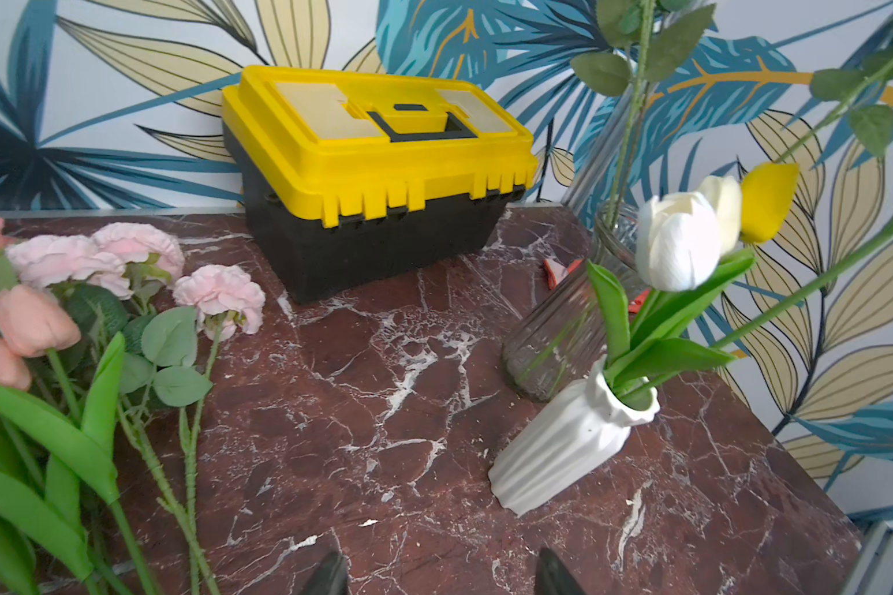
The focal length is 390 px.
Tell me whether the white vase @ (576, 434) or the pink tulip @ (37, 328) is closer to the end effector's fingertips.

The white vase

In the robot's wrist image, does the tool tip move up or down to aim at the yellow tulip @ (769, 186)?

Up

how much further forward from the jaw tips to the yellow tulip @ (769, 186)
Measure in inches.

7.0in

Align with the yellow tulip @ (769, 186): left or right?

Right

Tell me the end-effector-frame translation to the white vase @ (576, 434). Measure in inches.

4.1in to the right, 4.0in down and 6.7in forward

